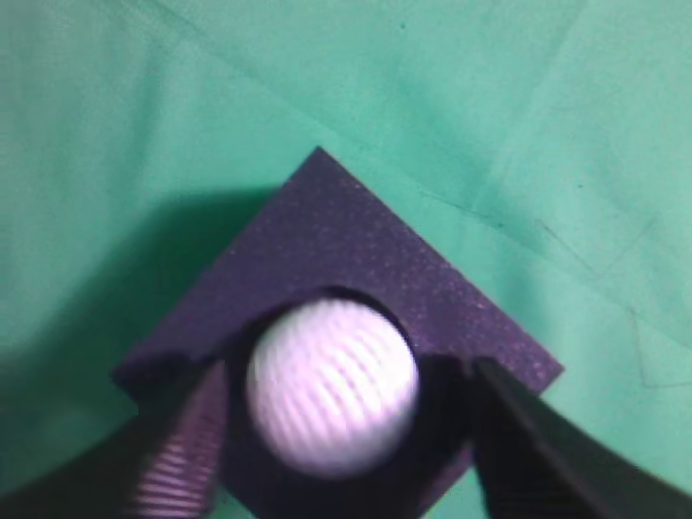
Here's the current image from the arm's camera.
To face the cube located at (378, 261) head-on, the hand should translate 0.9cm right and 1.5cm up.
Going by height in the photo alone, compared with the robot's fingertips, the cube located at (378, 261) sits higher.
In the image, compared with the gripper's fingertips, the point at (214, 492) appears lower.
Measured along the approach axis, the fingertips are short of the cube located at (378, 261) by 1.6cm.
